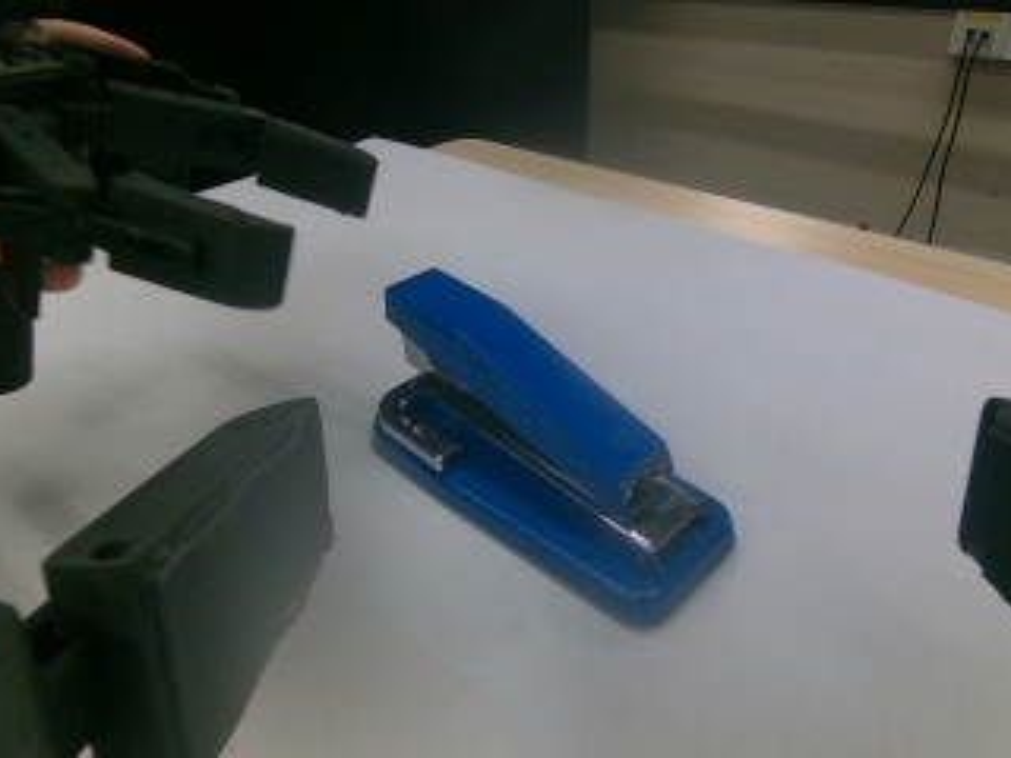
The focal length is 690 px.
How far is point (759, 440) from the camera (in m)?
0.251
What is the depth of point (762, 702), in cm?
17.1
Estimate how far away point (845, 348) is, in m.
0.298
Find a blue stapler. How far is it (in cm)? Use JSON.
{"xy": [503, 431], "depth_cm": 22.4}
